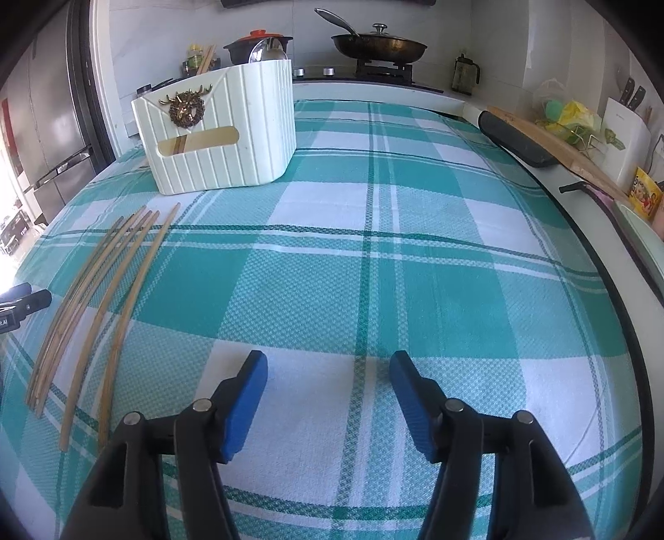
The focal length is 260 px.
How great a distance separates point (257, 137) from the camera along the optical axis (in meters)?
0.195

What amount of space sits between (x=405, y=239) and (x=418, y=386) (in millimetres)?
121

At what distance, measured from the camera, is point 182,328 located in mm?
135

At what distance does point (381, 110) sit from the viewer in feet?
1.511

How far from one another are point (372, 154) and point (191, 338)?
0.923 feet

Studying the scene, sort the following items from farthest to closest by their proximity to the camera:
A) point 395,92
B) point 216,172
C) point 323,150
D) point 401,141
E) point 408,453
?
1. point 395,92
2. point 401,141
3. point 323,150
4. point 216,172
5. point 408,453

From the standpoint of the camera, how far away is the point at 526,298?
0.144m

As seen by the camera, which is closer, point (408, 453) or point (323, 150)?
point (408, 453)

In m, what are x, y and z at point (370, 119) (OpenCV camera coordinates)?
(0.081, -0.317, 0.403)

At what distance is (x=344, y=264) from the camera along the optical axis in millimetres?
165

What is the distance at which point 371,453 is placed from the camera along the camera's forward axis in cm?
9.5

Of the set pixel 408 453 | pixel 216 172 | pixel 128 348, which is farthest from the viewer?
pixel 216 172

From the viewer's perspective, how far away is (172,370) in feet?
0.385

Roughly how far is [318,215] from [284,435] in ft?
0.523

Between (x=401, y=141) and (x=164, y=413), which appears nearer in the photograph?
(x=164, y=413)

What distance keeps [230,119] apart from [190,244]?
0.116 m

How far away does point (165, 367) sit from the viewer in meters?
0.118

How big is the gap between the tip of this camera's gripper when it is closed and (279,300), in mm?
45

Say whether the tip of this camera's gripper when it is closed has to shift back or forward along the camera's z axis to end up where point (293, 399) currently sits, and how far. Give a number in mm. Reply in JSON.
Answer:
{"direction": "back", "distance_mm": 18}

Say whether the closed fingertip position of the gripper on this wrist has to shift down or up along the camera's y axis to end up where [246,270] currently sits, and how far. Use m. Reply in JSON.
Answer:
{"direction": "up", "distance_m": 0.048}

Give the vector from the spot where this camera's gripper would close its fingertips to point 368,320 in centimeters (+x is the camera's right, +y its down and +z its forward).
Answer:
(2.2, -1.8, 0.9)

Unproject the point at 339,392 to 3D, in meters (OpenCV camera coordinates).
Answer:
(0.006, 0.050, 0.114)

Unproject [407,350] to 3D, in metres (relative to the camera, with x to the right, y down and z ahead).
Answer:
(0.042, 0.033, 0.126)

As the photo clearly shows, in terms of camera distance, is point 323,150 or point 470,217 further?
point 323,150

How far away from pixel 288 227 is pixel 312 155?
0.149 meters

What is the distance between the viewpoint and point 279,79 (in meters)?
0.177

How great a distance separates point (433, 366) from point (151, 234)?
250mm
